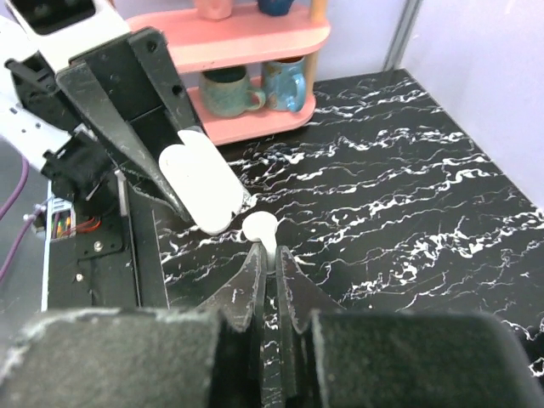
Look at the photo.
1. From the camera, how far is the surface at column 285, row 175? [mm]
651 millimetres
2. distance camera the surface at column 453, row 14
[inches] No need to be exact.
28 inches
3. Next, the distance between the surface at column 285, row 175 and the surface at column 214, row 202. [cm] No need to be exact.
44 centimetres
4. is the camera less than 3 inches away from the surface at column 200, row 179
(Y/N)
N
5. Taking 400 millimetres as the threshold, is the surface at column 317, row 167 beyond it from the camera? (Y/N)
Y
